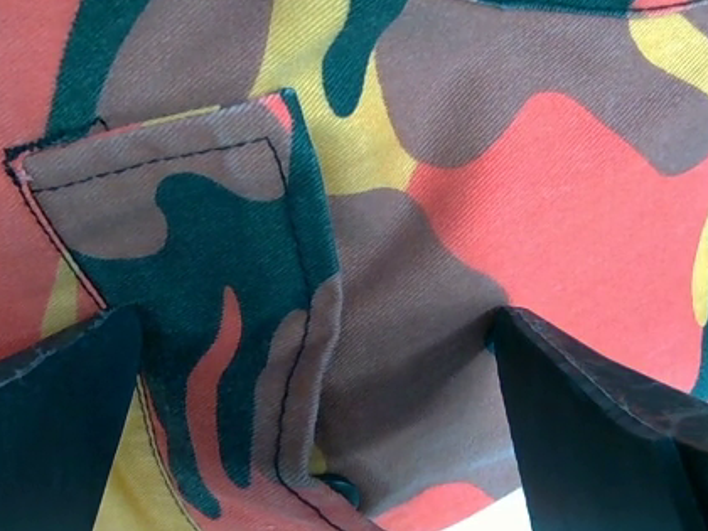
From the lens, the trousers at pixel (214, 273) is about 13.6 cm away.
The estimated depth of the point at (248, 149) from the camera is 12.3 cm.
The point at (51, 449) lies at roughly 10.7 cm from the camera.
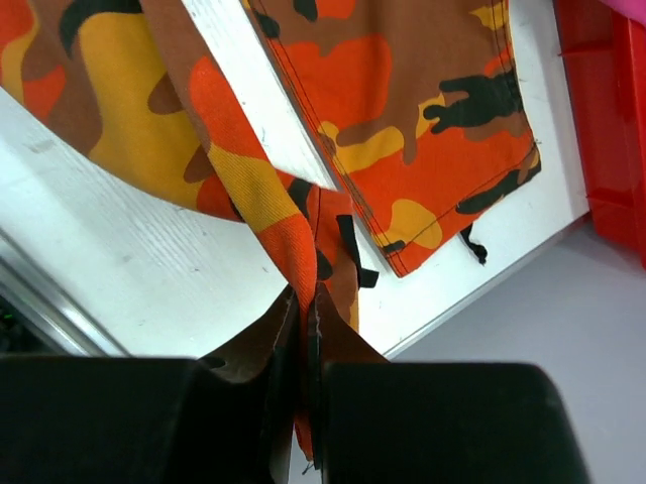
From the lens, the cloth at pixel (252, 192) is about 13.1 cm away.
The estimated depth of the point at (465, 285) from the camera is 40.2 cm.
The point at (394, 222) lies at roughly 34.4 cm from the camera.
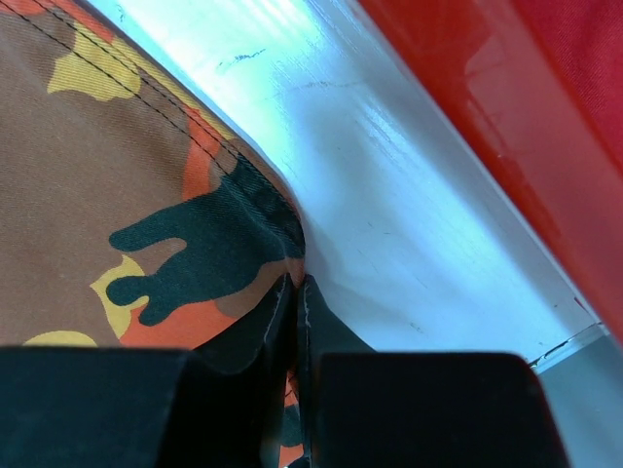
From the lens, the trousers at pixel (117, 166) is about 12.7 cm away.
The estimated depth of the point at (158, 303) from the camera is 15.0 cm.
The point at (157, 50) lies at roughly 11.3 cm from the camera.
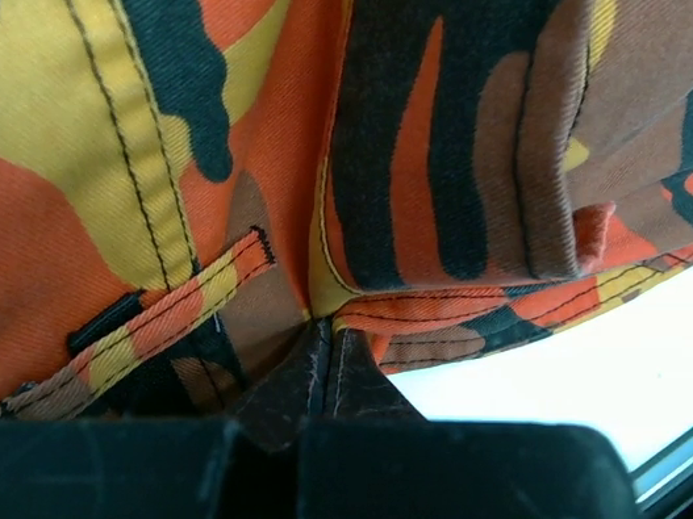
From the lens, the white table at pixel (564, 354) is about 20.0 cm away.
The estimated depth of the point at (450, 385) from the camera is 18.1 cm.
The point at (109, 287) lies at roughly 9.8 cm from the camera.
